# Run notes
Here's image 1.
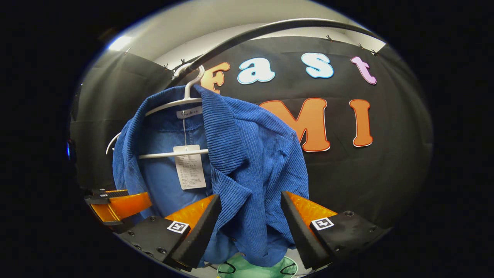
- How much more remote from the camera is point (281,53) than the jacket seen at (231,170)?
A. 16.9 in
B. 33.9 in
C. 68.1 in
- A
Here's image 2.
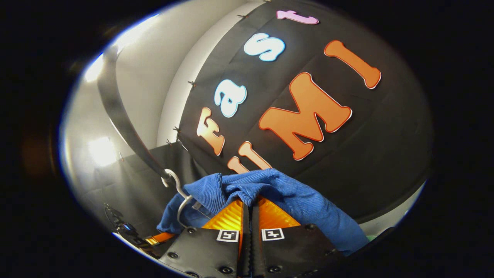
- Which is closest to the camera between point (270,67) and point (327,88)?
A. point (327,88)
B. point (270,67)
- A
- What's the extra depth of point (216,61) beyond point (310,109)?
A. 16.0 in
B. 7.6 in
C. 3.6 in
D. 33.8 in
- B
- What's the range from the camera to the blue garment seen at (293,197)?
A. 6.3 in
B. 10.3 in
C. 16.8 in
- A
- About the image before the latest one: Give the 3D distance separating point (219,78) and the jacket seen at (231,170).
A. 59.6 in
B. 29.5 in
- B
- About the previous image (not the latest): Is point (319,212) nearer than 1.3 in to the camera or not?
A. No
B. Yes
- A
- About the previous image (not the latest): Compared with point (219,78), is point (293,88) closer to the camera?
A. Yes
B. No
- A
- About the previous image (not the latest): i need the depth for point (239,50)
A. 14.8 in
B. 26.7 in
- B
